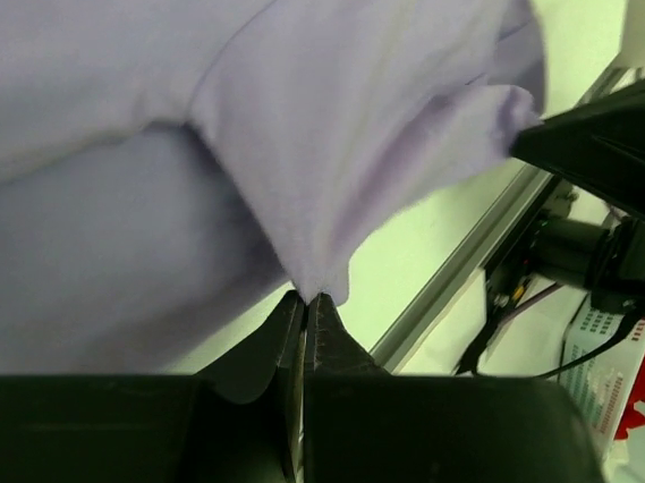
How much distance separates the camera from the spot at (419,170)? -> ~9.0 inches
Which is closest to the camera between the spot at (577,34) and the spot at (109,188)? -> The spot at (109,188)
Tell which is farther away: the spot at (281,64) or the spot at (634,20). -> The spot at (634,20)
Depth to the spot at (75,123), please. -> ~4.7 inches
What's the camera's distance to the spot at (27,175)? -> ~4.7 inches
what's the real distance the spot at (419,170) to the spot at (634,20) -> ~18.0 inches
